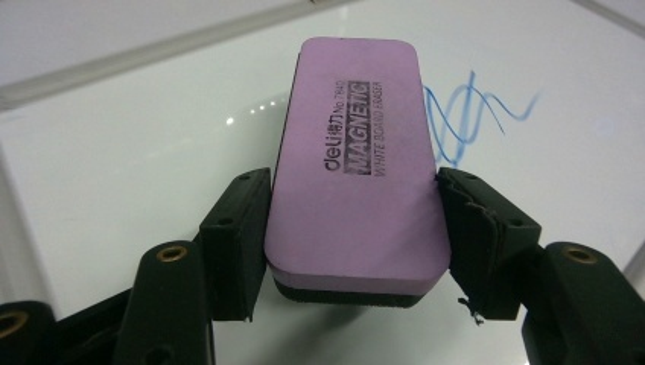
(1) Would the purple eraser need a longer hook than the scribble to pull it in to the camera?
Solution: No
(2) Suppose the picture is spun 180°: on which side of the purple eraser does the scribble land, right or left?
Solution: Left
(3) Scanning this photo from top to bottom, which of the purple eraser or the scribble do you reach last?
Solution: The purple eraser
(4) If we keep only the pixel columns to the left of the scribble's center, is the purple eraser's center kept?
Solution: Yes
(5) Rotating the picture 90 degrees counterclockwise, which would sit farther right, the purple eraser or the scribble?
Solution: The purple eraser
